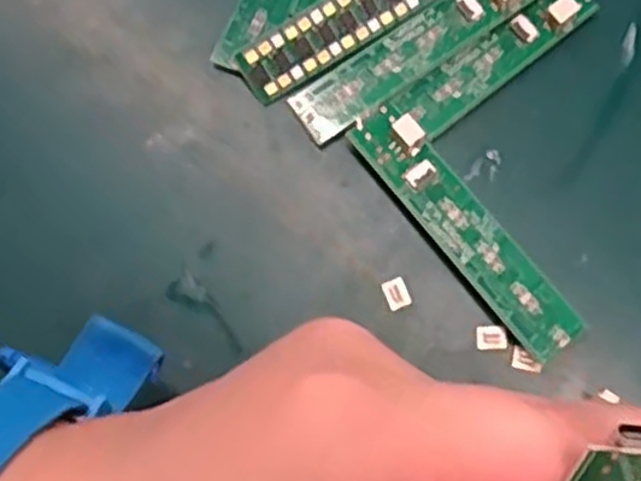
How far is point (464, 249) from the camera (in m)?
0.217
